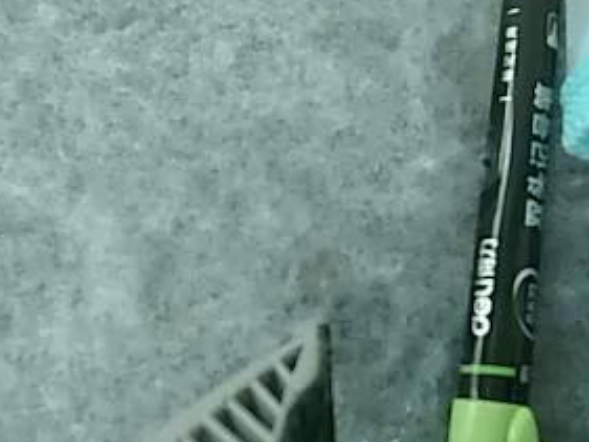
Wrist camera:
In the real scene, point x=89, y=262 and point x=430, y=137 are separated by 2.4 inches, point to point.
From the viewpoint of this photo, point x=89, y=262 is 6.4 inches away.
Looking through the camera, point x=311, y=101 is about 6.4 inches away.
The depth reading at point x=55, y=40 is 6.8 inches.
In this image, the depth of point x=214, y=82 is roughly 6.5 inches.
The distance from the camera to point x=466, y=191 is 6.1 inches.
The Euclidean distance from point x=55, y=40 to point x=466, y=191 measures 3.0 inches.
